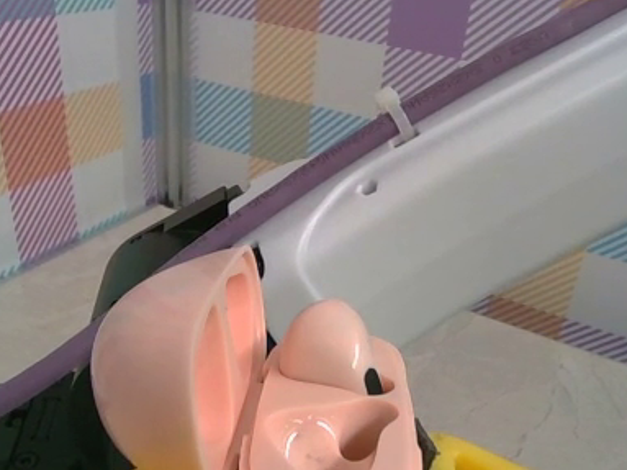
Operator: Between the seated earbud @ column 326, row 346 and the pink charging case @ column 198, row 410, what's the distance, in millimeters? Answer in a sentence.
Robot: Measured point to point, the seated earbud @ column 326, row 346 and the pink charging case @ column 198, row 410 are 26 millimetres apart.
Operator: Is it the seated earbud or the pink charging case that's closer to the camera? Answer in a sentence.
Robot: Between the seated earbud and the pink charging case, the lens is nearest to the pink charging case.
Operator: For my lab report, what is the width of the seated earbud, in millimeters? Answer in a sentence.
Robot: For the seated earbud, the width is 12 millimetres.
